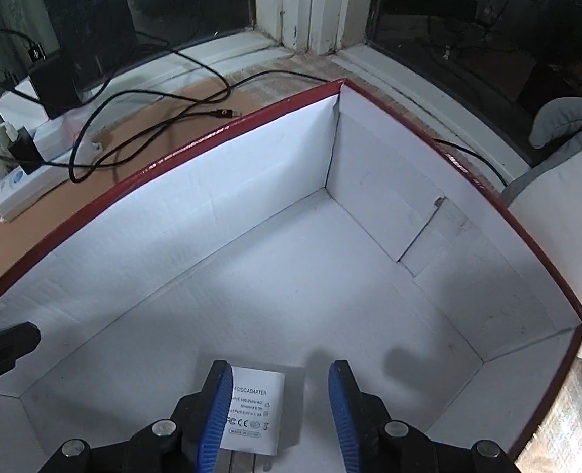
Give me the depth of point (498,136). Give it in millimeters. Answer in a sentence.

Point (498,136) is at a depth of 295 millimeters.

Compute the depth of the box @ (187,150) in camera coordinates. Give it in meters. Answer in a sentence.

The box @ (187,150) appears at a camera distance of 0.135 meters.

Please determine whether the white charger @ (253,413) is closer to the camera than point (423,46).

Yes.

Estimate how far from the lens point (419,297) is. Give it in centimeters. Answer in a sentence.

From the viewpoint of this photo, point (419,297) is 20.7 centimeters away.

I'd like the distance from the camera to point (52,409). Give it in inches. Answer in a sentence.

The distance between the lens and point (52,409) is 5.8 inches.

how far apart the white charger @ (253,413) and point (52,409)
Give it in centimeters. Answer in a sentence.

A straight line from the white charger @ (253,413) to point (52,409) would be 15.3 centimeters long.

